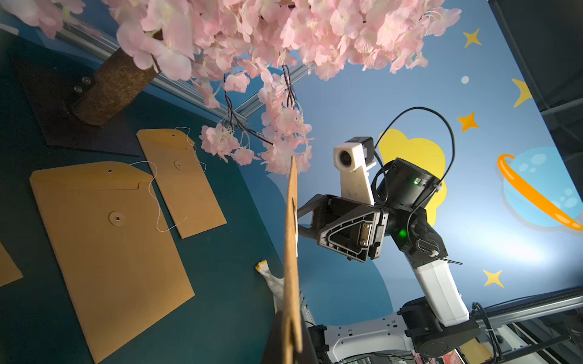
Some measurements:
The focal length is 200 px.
**Please report the distance between the lens and point (x=498, y=194).**
Around 64.6 centimetres.

**How far does the camera sit from point (x=330, y=72)?**
Around 31.6 centimetres.

**Point (x=322, y=62) and point (x=343, y=121): which one is nearer to the camera?**
Point (x=322, y=62).

**depth from camera for point (x=109, y=152)**
Around 36.1 centimetres.

**Say whether point (x=220, y=15) sits closer to the lens than point (x=263, y=308) does. Write 1 for yes and 0 for no.**
1

